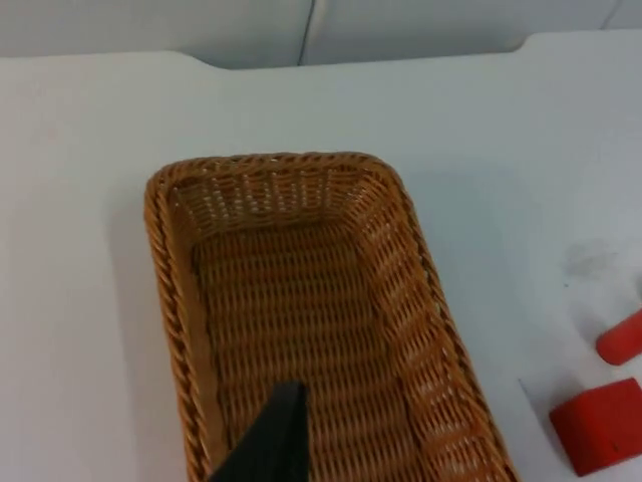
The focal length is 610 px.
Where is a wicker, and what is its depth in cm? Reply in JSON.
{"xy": [297, 275], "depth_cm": 46.5}
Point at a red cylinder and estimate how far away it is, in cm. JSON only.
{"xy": [618, 345], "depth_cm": 49.0}
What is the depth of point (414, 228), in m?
0.452
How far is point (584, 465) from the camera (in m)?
0.435
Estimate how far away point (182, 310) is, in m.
0.370
